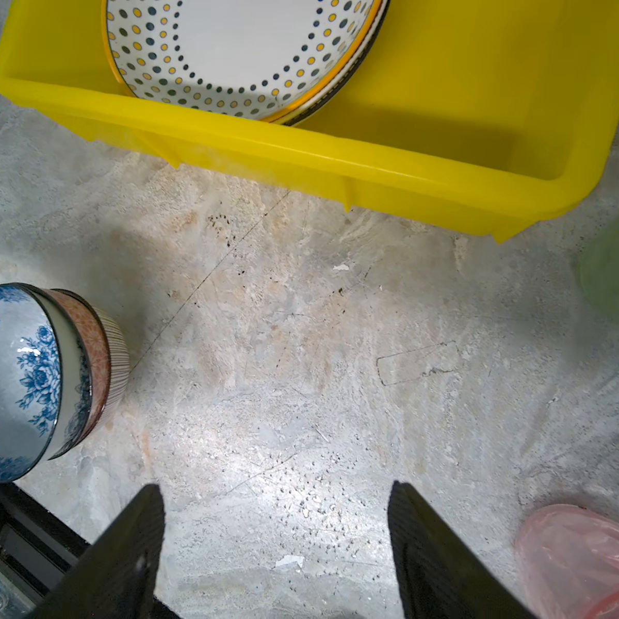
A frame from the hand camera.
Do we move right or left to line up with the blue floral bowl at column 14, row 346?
Confirmed: left.

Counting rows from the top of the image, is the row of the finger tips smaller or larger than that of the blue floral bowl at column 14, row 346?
The row number is larger for the finger tips.

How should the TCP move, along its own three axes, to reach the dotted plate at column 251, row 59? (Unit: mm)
In the gripper frame, the offset from the fingertips to the dotted plate at column 251, row 59 is 13 mm to the left, 123 mm up and 244 mm forward.

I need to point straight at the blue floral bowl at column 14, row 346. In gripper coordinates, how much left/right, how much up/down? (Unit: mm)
Move the gripper 199 mm to the left and 61 mm down.

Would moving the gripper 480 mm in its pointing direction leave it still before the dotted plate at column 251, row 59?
no

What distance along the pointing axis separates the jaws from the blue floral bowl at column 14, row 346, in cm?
Approximately 16.8 cm.

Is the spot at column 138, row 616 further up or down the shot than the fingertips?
In the shot, the spot at column 138, row 616 appears further down.

